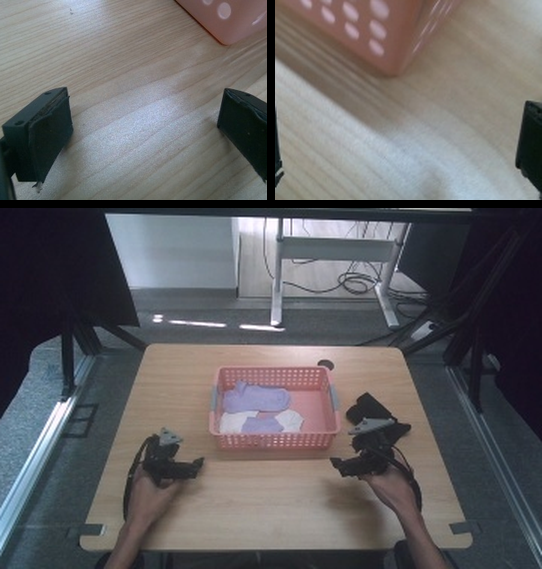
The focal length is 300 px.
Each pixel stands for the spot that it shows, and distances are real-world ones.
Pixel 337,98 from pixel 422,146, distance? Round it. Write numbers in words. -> five centimetres
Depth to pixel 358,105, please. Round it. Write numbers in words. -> sixteen centimetres
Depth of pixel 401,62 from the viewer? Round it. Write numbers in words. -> fifteen centimetres
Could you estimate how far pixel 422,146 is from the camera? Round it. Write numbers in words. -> fifteen centimetres
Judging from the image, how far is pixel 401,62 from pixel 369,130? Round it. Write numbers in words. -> four centimetres
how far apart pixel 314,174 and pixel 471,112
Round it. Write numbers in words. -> nine centimetres
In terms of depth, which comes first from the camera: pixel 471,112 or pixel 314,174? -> pixel 314,174
